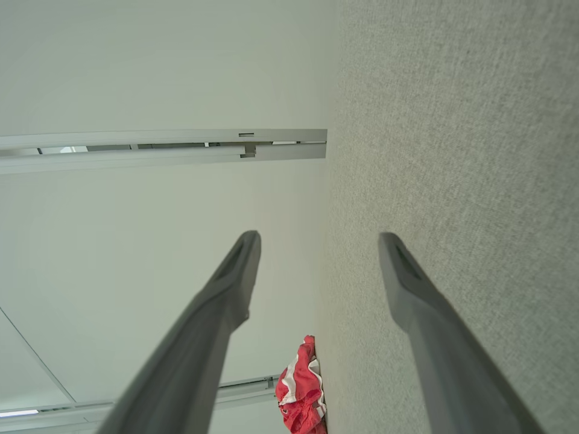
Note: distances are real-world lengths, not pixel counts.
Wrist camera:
Quick check: how far is pixel 216,304 from pixel 386,330? Answer in a sentence.
The 3D distance between pixel 216,304 and pixel 386,330 comes to 19.7 centimeters.
Quick check: how far is pixel 239,284 from pixel 6,401? Answer in a sentence.
The 3D distance between pixel 239,284 and pixel 6,401 comes to 145.0 centimeters.
Quick check: how far is pixel 267,44 from pixel 30,196? Answer in a sentence.
The 3D distance between pixel 267,44 and pixel 30,196 comes to 62.7 centimeters.
